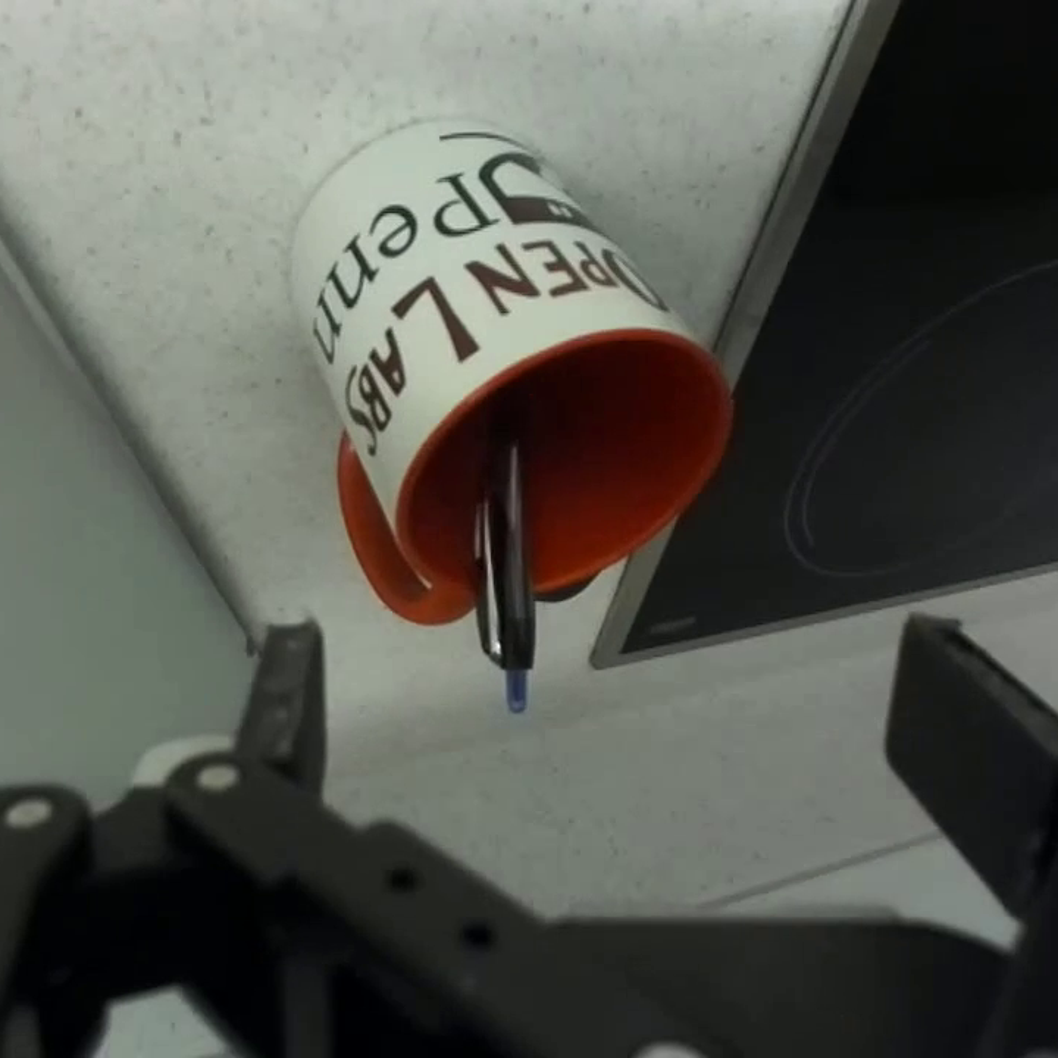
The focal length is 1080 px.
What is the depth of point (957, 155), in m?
0.34
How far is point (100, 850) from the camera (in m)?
0.11
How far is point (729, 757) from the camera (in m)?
0.55
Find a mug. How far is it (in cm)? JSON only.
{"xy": [465, 279], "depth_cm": 23.8}
